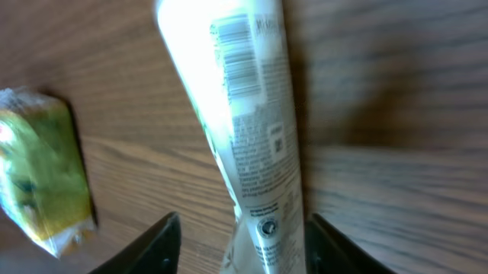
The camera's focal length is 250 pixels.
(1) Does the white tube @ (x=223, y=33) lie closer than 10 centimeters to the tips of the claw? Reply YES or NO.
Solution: YES
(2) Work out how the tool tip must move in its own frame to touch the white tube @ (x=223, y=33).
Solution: left by 0.6 centimeters, up by 6.8 centimeters, forward by 0.9 centimeters
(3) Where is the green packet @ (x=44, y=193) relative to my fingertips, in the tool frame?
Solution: left by 15.8 centimeters, down by 5.2 centimeters, forward by 8.6 centimeters
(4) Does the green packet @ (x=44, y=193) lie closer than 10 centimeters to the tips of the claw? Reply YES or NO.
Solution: NO
